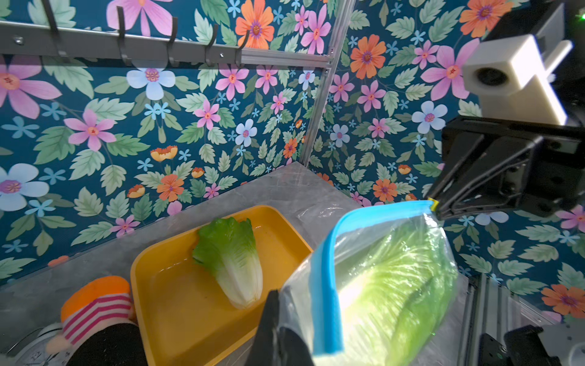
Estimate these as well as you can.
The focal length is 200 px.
Can you tell whether the cabbage seen at 224,252 is broader than 60 millimetres? Answer: Yes
What distance separates the yellow tray seen at 193,328 from the cabbage seen at 224,252 (millimetres)? Answer: 140 millimetres
How far back from the lens is the cabbage seen at 224,252 (millimetres)? Answer: 431 millimetres
